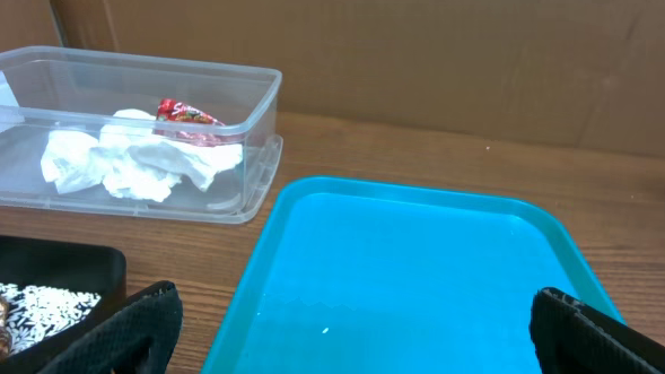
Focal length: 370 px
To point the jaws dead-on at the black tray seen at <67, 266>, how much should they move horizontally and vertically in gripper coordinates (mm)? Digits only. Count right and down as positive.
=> -219, 111
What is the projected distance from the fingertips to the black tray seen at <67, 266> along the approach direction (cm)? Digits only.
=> 14.2
